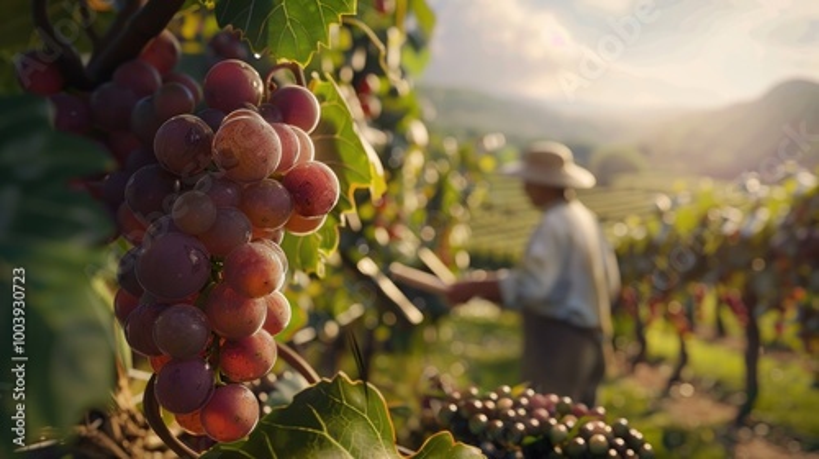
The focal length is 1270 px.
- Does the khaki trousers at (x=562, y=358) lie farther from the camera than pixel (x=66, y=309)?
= yes
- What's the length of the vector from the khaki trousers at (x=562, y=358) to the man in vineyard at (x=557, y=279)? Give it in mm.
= 323
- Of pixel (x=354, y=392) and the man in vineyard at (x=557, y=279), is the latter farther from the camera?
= yes
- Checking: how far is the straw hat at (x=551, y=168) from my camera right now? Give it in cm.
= 498.5
